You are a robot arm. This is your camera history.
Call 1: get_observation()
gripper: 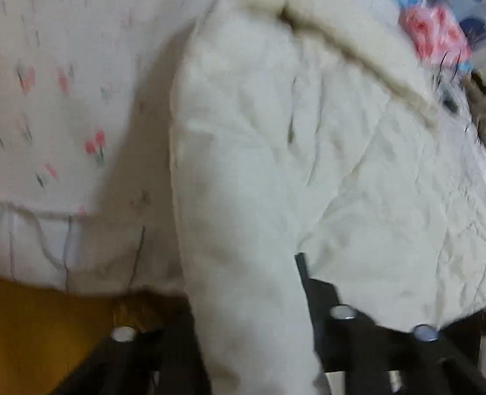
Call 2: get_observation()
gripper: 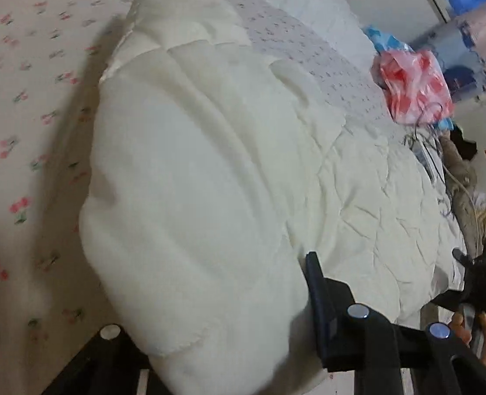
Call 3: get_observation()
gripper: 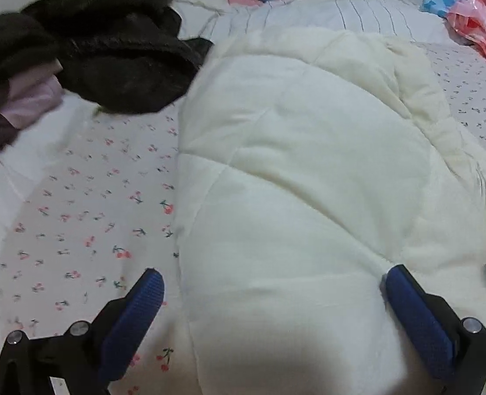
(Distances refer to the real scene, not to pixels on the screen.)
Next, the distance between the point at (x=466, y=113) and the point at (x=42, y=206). About 26 inches
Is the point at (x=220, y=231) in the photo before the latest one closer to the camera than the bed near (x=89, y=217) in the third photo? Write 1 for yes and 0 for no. 1
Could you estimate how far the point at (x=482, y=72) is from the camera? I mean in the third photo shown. About 17 inches
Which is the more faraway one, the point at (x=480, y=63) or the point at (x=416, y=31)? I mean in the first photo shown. The point at (x=480, y=63)
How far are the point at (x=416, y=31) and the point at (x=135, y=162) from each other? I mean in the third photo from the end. About 45 inches
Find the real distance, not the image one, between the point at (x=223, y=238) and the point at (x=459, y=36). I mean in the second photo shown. About 58 inches
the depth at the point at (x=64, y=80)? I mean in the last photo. About 16 inches
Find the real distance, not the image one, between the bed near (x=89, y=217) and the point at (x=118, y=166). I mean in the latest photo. About 3 inches
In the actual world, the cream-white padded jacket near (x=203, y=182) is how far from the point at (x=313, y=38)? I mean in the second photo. About 26 inches
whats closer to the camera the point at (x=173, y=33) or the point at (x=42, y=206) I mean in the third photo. The point at (x=42, y=206)
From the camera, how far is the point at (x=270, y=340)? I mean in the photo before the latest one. About 3 inches
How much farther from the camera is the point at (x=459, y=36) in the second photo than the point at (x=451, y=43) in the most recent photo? 10 inches
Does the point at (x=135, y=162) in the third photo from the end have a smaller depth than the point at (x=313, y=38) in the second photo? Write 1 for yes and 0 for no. 1
